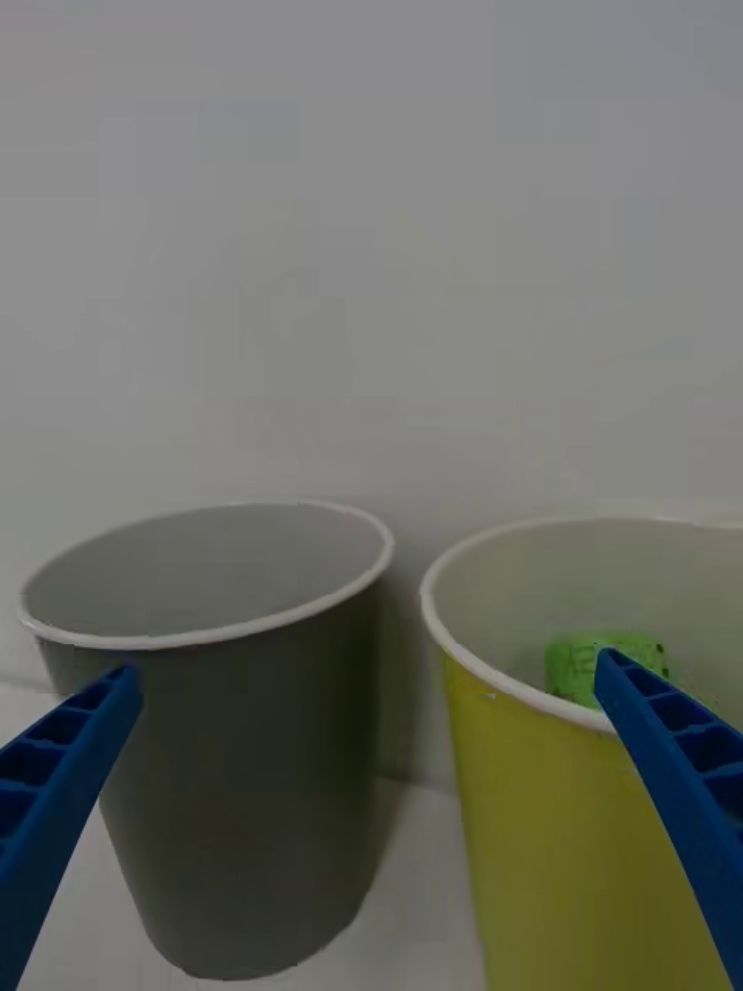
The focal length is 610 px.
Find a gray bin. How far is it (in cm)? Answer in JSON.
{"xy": [243, 799], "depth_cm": 29.7}
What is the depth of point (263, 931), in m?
0.331
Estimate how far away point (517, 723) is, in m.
0.210
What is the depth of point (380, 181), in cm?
35.4
